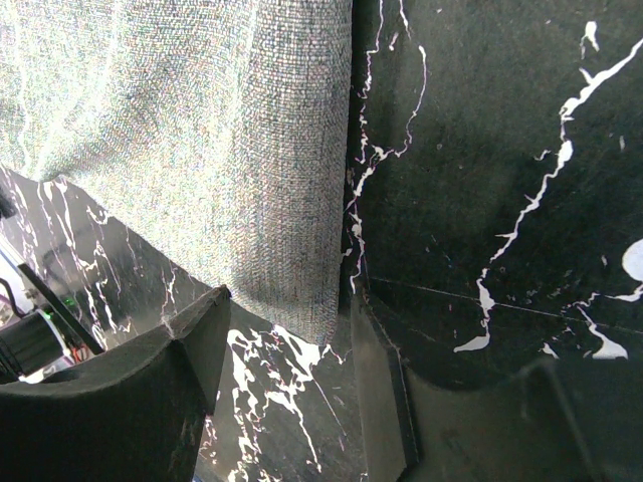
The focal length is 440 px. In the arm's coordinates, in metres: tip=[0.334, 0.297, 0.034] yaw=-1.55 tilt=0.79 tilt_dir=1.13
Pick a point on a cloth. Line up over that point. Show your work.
Cloth: pixel (169, 100)
Where the gripper would land: (287, 296)
Error right in the picture ≈ -0.062 m
Error up in the picture ≈ 0.055 m
Picture right, in the arm's axes = (cos(yaw), sin(yaw)) = (cos(-1.55), sin(-1.55)) = (0.021, -1.000)
Picture up, in the arm's axes = (-sin(yaw), cos(yaw)) = (1.000, 0.021)
Move = error right × picture right + error up × picture up = -0.062 × (0.021, -1.000) + 0.055 × (1.000, 0.021) = (0.054, 0.063) m
Goal = tip + move = (0.334, 0.297) + (0.054, 0.063) = (0.388, 0.360) m
Length of the move = √(0.054² + 0.063²) = 0.083 m
Lined up to begin with (within 0.02 m)? 0.083 ≥ 0.02, so no
